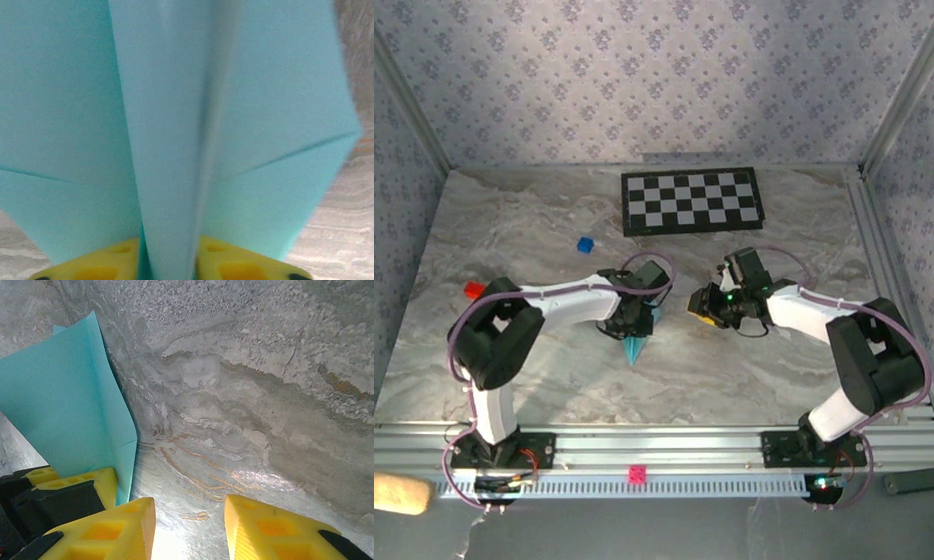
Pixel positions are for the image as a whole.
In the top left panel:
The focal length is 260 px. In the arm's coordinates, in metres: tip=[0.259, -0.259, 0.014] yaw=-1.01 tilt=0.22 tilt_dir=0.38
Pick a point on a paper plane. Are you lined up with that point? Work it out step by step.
Paper plane: pixel (166, 123)
Spot straight below the gripper: (166, 249)
Gap right in the picture ≈ 0.000 m
Gap up in the picture ≈ 0.046 m
Picture right, in the arm's axes = (cos(yaw), sin(yaw)) = (cos(-1.01), sin(-1.01)) = (0.532, -0.847)
Picture up, in the arm's axes = (-sin(yaw), cos(yaw)) = (0.847, 0.532)
Move = gap right · picture right + gap up · picture up = 0.000 · (0.532, -0.847) + 0.046 · (0.847, 0.532) = (0.039, 0.024) m
Goal = tip + move = (0.259, -0.259) + (0.039, 0.024) = (0.298, -0.235) m
Length of the move = √(0.039² + 0.024²) = 0.046 m
Lined up (within 0.02 m)? 0.046 ≥ 0.02, so no
